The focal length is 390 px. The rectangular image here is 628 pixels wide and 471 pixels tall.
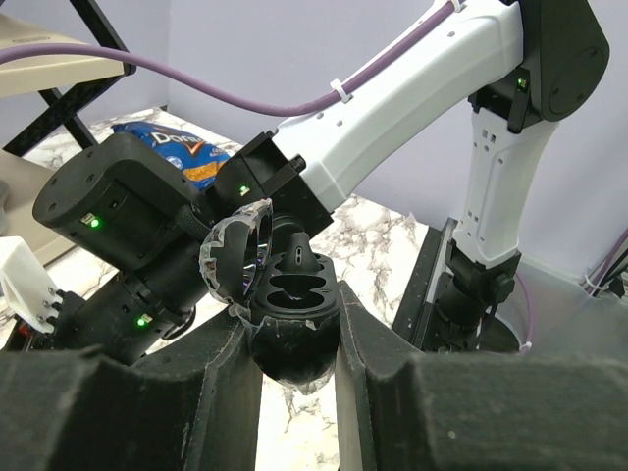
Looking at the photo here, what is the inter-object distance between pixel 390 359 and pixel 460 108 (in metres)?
0.733

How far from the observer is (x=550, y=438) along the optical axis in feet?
0.097

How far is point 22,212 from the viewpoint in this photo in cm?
49.3

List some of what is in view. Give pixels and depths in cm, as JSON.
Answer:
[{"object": "charging case", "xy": [294, 299], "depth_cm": 10.5}, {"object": "small dark bud", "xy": [297, 260], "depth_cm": 12.3}]

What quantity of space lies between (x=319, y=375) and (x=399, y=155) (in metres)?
0.748

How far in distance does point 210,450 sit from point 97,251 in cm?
19.7

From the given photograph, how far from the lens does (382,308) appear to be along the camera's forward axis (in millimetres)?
562

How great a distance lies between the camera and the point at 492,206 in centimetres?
39.6

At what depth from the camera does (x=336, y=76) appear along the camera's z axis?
769 millimetres

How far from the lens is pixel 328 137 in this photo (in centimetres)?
25.3

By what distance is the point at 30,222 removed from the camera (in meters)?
0.482

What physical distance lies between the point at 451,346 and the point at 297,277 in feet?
1.526

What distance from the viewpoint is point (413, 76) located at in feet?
0.809

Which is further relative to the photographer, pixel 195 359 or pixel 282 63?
pixel 282 63

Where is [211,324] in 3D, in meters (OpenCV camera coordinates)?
(-0.027, 0.022, 0.099)

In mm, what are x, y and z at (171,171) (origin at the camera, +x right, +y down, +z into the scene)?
(-94, -45, 248)

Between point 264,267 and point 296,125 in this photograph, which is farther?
point 296,125

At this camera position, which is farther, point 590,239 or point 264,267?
point 590,239
